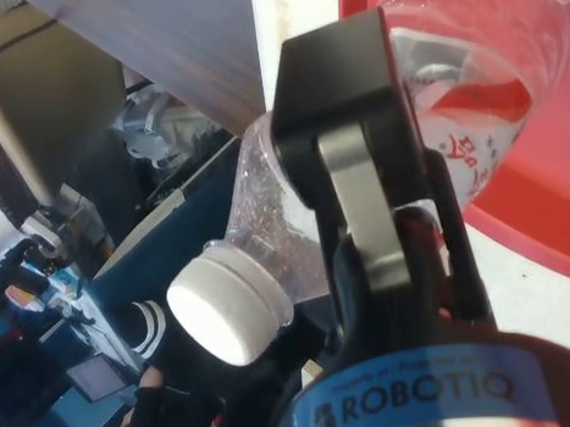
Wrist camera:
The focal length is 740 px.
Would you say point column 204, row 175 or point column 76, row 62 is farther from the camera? point column 204, row 175
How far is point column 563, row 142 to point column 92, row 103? 1.59 meters
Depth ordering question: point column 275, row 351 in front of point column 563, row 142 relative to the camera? no
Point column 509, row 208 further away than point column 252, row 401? no
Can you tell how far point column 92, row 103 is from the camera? 1.84 meters
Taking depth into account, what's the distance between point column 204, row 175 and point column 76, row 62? 0.55 meters
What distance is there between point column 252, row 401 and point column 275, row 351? 0.20 meters
